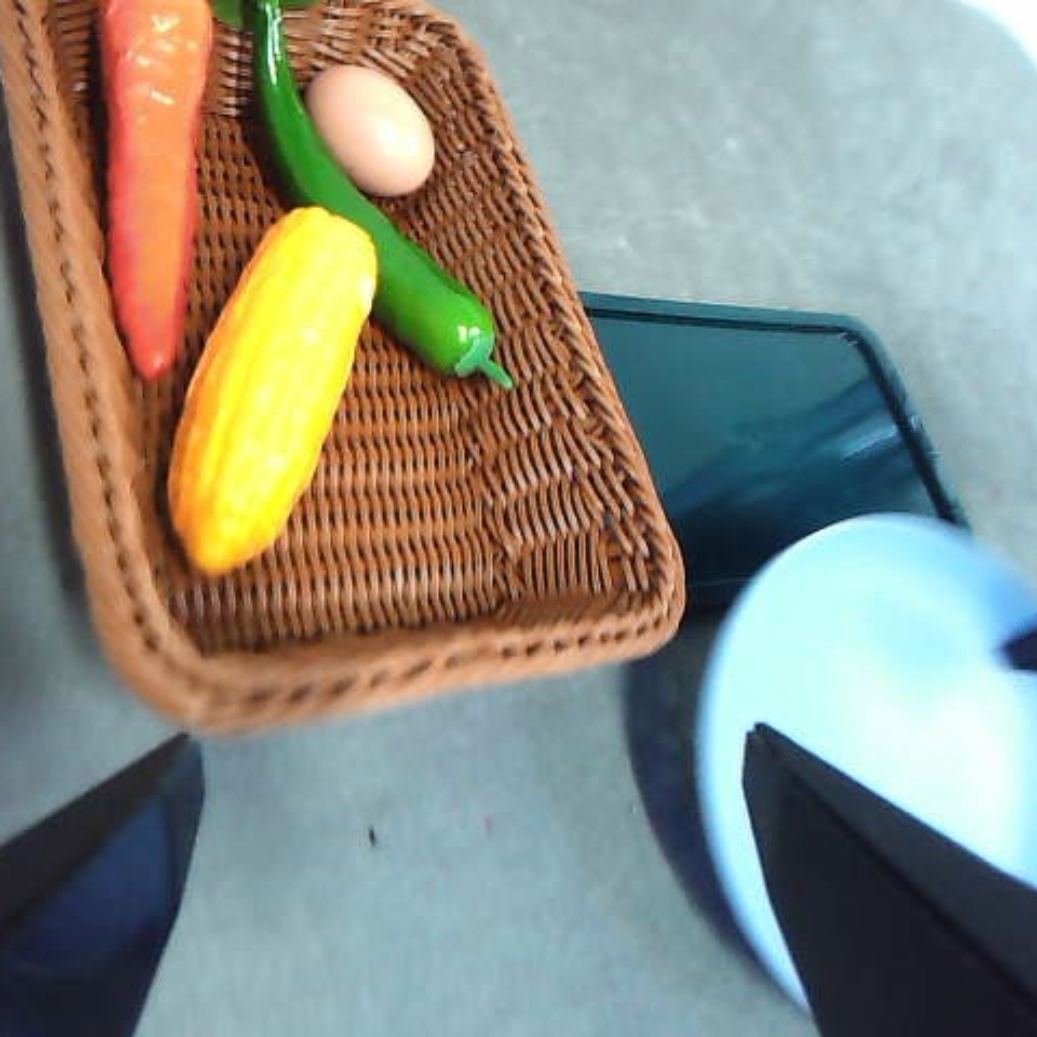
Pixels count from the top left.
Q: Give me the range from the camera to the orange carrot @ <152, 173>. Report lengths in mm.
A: 330 mm
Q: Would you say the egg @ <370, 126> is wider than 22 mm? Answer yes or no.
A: Yes
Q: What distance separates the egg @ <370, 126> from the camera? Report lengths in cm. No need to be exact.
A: 40 cm
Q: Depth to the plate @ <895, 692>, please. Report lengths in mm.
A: 442 mm
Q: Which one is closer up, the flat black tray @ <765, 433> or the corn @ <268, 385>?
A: The corn
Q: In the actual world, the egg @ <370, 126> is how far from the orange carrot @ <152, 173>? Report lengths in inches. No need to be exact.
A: 4 in
